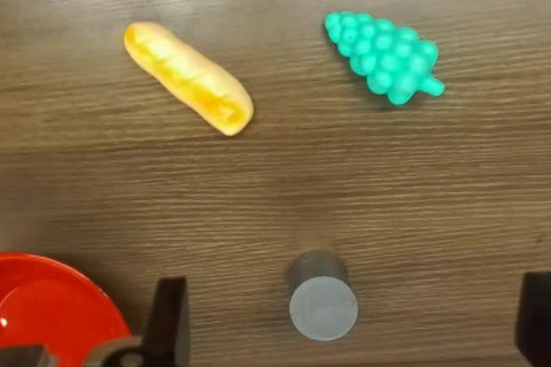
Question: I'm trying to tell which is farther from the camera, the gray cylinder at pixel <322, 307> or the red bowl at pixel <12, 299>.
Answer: the red bowl

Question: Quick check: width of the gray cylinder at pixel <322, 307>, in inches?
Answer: approximately 1.6 in

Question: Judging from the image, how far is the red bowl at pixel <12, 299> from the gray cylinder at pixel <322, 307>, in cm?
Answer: approximately 23.7 cm

